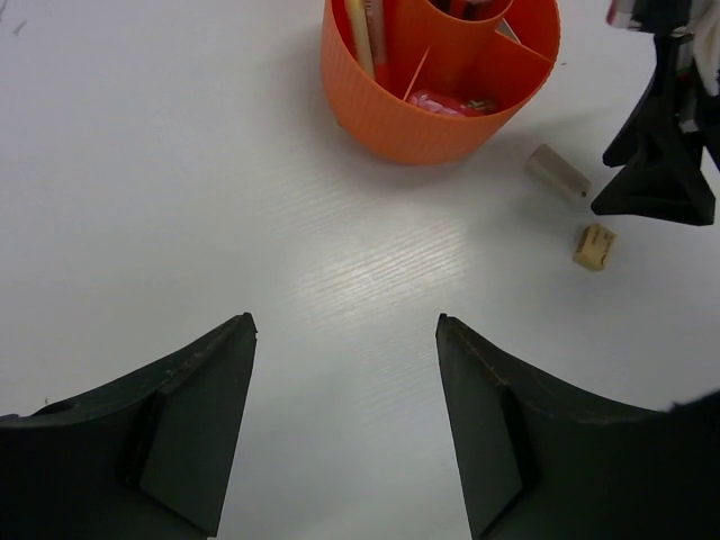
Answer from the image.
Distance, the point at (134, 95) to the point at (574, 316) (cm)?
Roughly 37.3 cm in a straight line.
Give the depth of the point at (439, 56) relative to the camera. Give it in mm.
267 mm, roughly.
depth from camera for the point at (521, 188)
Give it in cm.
It's roughly 35.9 cm from the lens.
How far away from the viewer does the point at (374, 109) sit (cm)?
The point at (374, 109) sits about 26.9 cm away.
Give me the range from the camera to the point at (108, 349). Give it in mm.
286 mm from the camera.
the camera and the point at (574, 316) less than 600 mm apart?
Yes.
